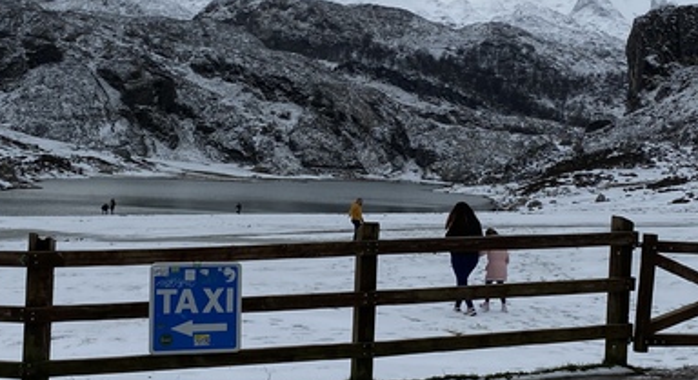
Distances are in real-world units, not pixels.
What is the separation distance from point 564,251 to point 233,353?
20.7 meters

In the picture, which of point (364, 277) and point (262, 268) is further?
point (262, 268)

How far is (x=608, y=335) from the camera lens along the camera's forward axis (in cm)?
1015

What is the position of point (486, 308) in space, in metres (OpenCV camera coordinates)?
(2.68, 2.30, 17.40)

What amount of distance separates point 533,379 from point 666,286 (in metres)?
12.2

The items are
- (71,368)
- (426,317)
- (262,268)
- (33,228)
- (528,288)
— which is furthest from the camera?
(33,228)

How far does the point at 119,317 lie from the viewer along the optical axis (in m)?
8.26

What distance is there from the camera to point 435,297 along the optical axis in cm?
921

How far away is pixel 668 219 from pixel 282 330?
34991mm

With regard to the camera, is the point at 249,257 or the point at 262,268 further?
the point at 262,268

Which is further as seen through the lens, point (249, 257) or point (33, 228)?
point (33, 228)

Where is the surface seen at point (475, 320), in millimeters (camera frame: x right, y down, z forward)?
(2289, 2367, 16174)

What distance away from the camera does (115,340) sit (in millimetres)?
13695

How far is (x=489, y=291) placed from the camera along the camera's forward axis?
9.56 meters

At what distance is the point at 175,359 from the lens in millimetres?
8291

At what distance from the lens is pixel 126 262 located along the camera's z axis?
27.2 feet

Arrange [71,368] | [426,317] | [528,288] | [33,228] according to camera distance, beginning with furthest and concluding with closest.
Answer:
1. [33,228]
2. [426,317]
3. [528,288]
4. [71,368]

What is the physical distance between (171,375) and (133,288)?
9.01 metres

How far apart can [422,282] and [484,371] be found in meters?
10.2

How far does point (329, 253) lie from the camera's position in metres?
8.82

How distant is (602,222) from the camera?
44.8 m

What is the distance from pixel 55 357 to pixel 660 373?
26.0 ft

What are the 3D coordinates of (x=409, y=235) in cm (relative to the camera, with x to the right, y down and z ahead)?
(235, 175, 3438)
